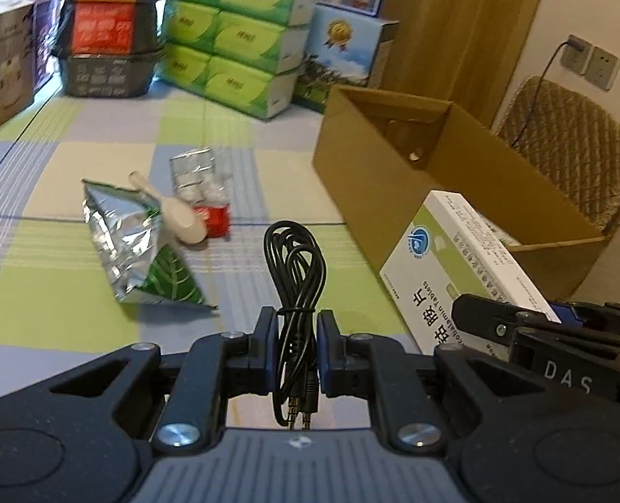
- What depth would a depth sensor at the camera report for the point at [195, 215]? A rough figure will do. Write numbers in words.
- forty-one centimetres
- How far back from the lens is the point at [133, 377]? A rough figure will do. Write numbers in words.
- eight centimetres
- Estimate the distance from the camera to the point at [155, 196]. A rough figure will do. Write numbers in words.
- forty-five centimetres
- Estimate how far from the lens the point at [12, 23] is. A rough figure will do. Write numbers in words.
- forty-one centimetres
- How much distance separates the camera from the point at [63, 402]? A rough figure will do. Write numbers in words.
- six centimetres
